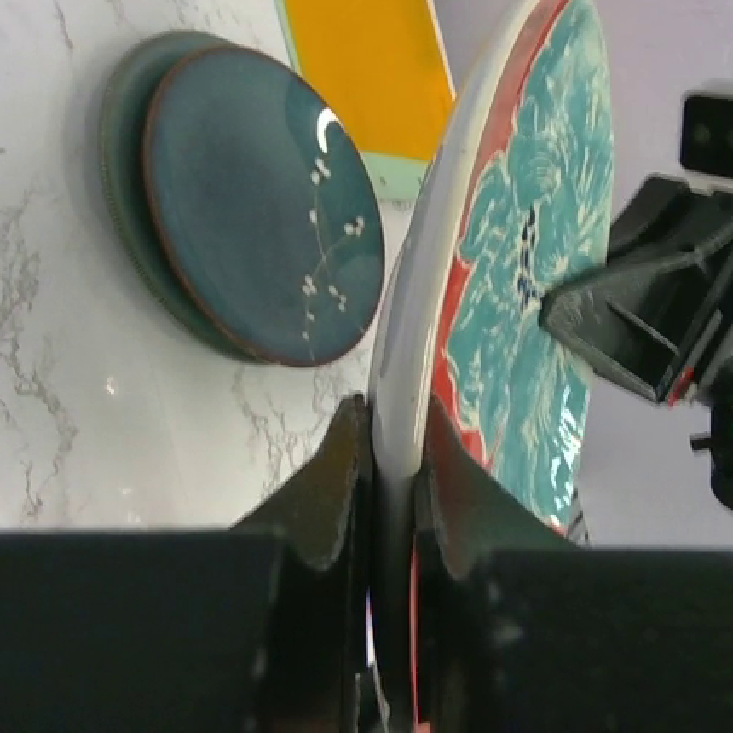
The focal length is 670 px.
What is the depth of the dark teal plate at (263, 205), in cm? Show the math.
True span ≈ 20.8 cm
Opposite edges: (188, 56), (338, 356)
Span in the image = √((338 - 188)² + (356 - 56)²) = 335 px
Distance from the camera = focal length · true span / span in the image = 670 · 20.8 / 335 = 41.6 cm
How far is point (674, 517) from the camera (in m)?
0.83
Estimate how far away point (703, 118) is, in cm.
32.5
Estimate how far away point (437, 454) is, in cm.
10.4
